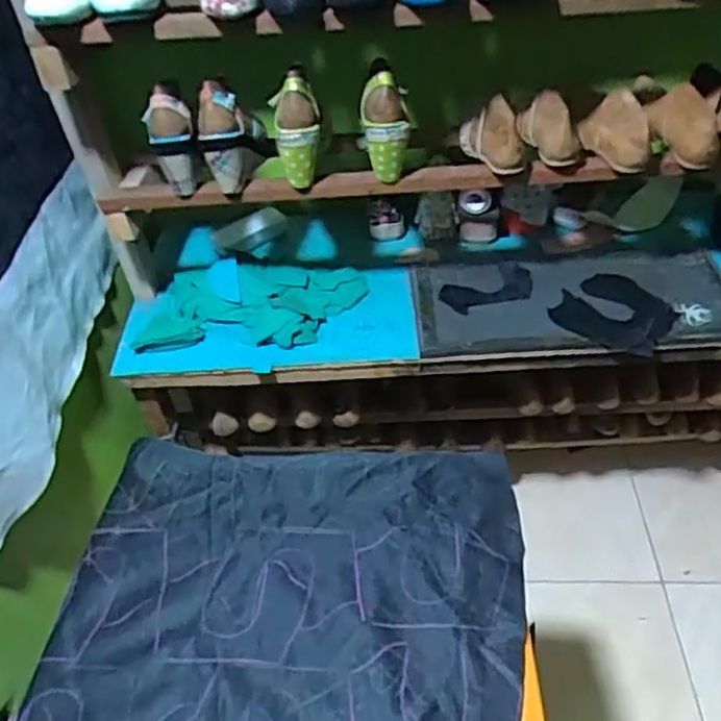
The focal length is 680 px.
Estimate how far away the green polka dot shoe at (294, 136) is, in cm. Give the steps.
Edges: (288, 70), (311, 186)
Physical span across the line of sight ~ 17.9 cm
Apparent span = sqrt((311 - 288)**2 + (186 - 70)**2) = 118 px
Distance = focal length * physical span / apparent span = 680 * 17.9 / 118 = 103.2 cm
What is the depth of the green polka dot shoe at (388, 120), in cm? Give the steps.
Edges: (381, 69), (392, 184)
Physical span across the line of sight ~ 17.4 cm
Apparent span = sqrt((392 - 381)**2 + (184 - 69)**2) = 116 px
Distance = focal length * physical span / apparent span = 680 * 17.4 / 116 = 102.0 cm
